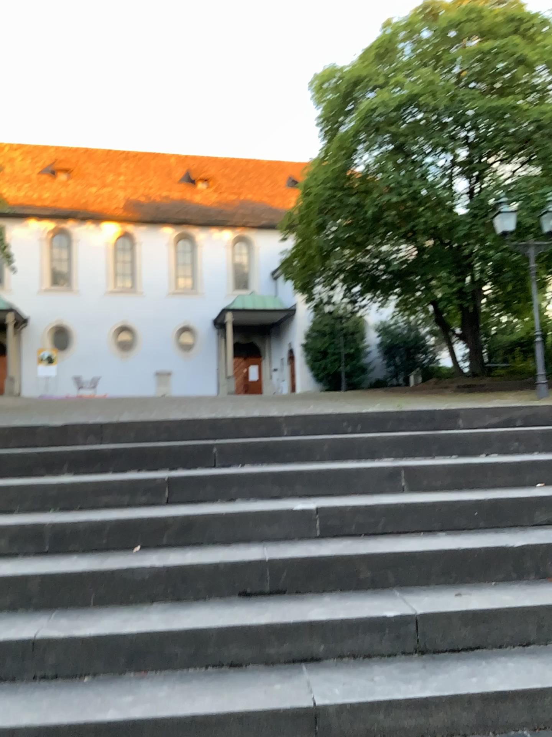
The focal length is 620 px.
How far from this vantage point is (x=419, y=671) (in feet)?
6.90

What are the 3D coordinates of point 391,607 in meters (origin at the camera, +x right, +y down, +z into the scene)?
(0.44, 0.94, 2.34)

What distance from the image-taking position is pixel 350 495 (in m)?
3.17

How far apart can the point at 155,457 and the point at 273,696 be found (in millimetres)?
1811

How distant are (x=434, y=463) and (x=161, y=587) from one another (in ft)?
5.37

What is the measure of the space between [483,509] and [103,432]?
7.39 ft

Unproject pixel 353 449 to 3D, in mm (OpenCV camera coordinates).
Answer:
(463, 520, 3619)

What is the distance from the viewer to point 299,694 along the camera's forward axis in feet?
6.40

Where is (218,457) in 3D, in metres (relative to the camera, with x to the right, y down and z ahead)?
(-0.33, 0.56, 3.57)

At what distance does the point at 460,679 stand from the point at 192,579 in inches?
43.3

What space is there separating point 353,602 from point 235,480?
1.09 m

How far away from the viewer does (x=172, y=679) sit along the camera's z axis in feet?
6.91

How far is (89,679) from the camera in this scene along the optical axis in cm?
213

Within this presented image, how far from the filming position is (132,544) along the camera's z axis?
2.79 metres

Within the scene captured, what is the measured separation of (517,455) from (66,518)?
2415 mm

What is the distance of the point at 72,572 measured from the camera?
2602mm

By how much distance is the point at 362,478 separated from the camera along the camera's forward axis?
3316 mm

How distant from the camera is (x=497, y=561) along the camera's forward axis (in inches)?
104
